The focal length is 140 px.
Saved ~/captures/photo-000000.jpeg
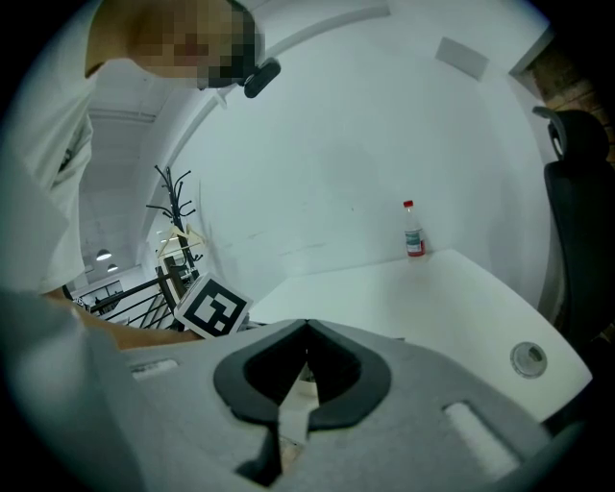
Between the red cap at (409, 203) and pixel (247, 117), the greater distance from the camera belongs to pixel (247, 117).
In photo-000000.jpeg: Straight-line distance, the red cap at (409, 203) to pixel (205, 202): 132 centimetres.
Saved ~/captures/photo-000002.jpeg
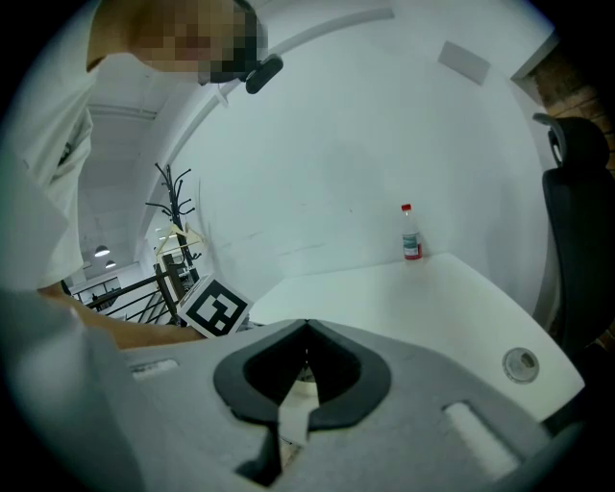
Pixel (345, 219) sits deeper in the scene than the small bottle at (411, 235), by 19 centimetres.
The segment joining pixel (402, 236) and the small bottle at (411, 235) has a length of 3 centimetres.
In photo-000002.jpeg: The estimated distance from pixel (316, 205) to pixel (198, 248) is 123 centimetres.
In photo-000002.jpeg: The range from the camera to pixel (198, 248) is 120 centimetres.
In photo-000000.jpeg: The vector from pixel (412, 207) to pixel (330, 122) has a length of 51 centimetres.
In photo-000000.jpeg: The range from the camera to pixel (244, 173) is 78 centimetres.
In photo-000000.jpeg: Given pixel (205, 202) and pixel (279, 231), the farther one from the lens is pixel (205, 202).
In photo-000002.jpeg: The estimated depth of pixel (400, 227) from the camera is 54 centimetres.
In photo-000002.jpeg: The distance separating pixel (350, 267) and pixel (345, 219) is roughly 23 centimetres.
